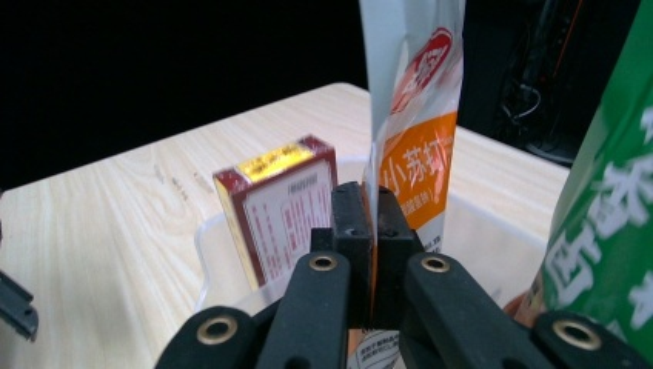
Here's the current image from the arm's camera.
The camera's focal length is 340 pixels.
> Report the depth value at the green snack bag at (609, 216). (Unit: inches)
3.5 in, roughly.
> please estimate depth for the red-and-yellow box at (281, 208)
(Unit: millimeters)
About 163 mm.
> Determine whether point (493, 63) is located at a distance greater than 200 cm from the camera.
No.
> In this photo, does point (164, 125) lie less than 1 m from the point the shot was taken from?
Yes.
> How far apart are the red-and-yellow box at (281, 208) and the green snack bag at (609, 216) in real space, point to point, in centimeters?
Somewhere around 12.3 cm.
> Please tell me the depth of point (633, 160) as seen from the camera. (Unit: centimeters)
Estimated at 8.3 cm.
